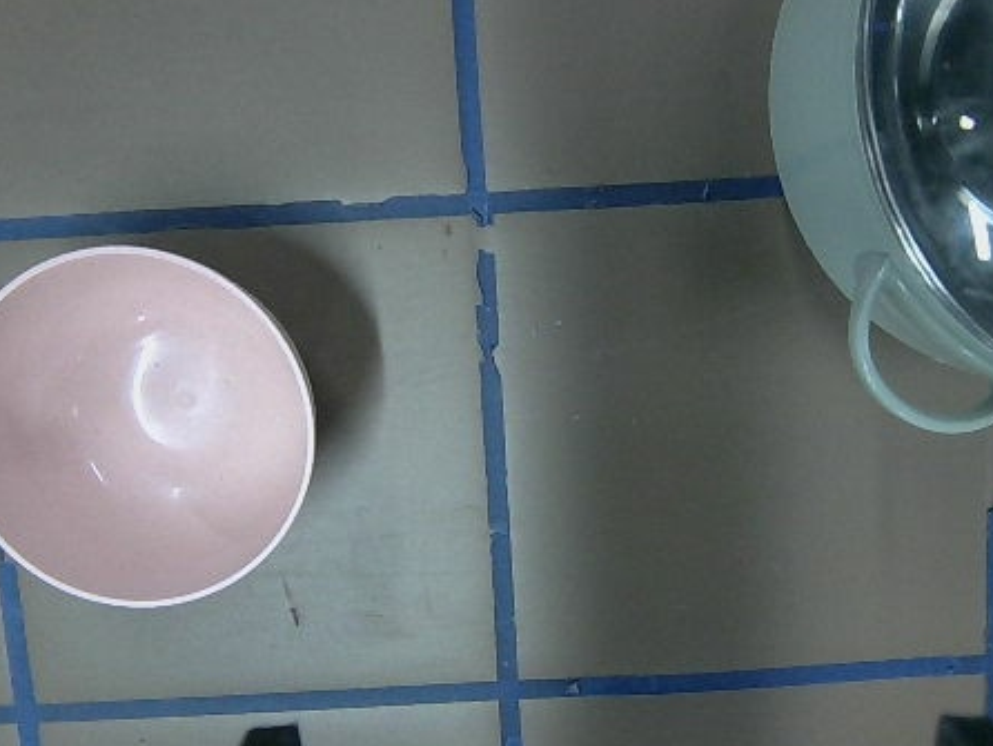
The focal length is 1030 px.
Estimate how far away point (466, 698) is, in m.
0.511
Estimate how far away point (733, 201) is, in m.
0.469
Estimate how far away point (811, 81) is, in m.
0.378
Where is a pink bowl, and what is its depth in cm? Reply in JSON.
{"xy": [132, 401], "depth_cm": 47.3}
